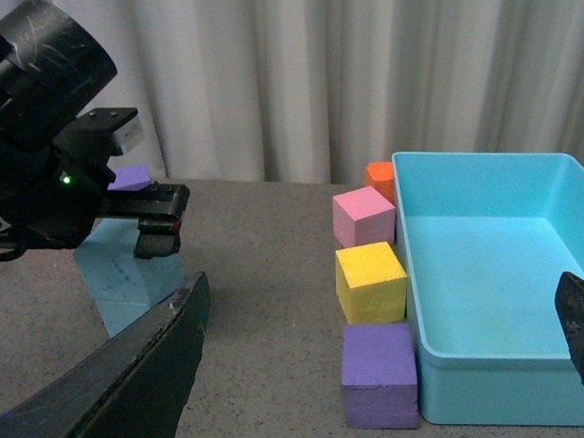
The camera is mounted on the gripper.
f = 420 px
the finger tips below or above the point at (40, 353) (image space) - Above.
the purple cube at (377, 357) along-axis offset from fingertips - 5.8 inches.
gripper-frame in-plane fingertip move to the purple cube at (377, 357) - Right: 0.9 inches, down: 8.4 inches.
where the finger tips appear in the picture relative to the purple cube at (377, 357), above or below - Above.
